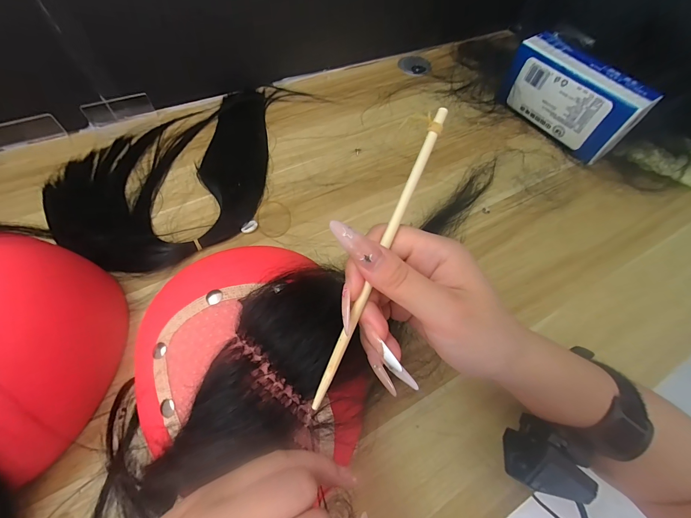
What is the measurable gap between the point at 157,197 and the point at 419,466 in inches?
15.53

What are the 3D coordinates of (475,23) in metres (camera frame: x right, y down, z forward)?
(0.248, -0.451, 0.591)

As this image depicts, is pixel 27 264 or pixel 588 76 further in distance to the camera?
pixel 588 76

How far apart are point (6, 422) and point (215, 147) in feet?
1.090

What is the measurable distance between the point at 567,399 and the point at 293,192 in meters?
0.327

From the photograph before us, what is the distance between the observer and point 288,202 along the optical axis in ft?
1.240

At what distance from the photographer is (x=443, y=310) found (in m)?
0.151

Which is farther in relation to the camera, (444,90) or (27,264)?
(444,90)

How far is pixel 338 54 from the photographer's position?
0.738m

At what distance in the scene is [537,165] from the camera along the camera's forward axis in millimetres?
420

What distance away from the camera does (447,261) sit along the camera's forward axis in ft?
0.539

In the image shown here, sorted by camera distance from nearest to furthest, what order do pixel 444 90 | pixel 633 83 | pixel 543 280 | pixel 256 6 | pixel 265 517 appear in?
pixel 265 517 → pixel 543 280 → pixel 633 83 → pixel 444 90 → pixel 256 6

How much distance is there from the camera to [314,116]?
0.459 metres

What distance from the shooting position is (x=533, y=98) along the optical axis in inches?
17.76

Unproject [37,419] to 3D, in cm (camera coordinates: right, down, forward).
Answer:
(-20.4, 10.6, 20.5)

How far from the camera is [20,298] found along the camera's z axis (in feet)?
0.692

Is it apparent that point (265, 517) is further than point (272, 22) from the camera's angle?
No

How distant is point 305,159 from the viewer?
1.348 ft

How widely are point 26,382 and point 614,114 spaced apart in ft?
2.063

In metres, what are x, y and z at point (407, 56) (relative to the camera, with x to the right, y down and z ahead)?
(0.111, -0.364, 0.555)

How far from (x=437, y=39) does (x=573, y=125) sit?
369mm

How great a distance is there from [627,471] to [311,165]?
0.418 m

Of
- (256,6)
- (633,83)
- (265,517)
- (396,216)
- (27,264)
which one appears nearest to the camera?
(265,517)
